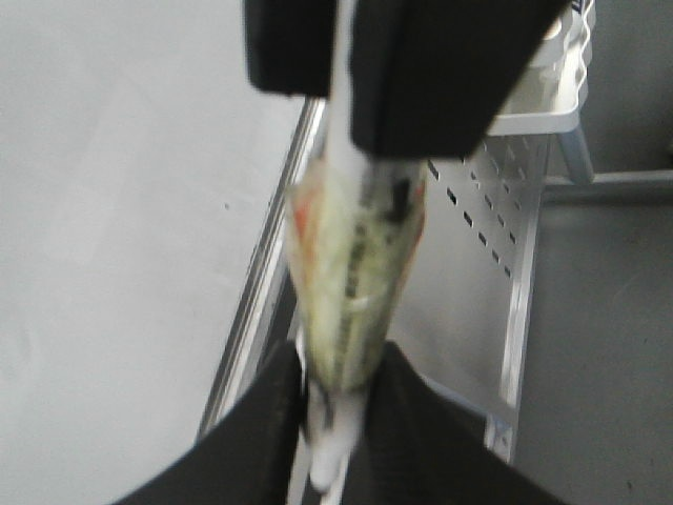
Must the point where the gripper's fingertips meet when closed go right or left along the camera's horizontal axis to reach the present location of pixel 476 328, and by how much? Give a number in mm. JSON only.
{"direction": "right", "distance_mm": 125}

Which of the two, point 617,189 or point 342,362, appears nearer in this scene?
point 342,362

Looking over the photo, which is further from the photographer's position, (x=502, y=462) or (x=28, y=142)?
(x=28, y=142)

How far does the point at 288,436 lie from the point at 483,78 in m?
0.06

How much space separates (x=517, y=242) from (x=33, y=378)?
20.05 inches

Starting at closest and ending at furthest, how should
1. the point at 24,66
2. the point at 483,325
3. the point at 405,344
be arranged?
the point at 24,66 → the point at 405,344 → the point at 483,325

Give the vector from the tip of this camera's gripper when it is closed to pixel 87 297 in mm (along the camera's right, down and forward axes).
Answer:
(-75, -13, 42)

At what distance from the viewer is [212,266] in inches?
7.83

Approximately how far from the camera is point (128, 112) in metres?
0.17

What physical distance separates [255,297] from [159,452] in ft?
0.22

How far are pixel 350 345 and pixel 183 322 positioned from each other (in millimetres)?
112

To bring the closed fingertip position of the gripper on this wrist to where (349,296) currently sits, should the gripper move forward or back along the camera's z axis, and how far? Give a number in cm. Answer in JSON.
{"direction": "back", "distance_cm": 3.1}

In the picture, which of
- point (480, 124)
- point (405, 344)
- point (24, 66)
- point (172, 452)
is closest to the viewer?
point (480, 124)

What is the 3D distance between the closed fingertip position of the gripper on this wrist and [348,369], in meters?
0.02

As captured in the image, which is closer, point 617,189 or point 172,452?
point 172,452

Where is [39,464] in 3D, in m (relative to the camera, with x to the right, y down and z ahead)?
(-0.083, 0.065, 0.146)

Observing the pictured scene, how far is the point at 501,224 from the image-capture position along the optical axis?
0.52m

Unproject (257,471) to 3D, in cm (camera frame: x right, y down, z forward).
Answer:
(-1.0, 3.0, 6.6)

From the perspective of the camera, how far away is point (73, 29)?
0.504 feet

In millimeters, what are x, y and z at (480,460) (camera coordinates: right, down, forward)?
(20, 31, 72)

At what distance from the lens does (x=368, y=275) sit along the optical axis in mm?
81

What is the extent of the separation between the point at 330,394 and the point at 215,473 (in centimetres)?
3.7

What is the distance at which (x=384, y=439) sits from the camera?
87mm

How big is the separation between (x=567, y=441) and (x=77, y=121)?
87.0 centimetres

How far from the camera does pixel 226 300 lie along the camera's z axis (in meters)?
0.20

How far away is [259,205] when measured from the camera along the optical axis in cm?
22.0

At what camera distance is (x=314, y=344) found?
9.6 centimetres
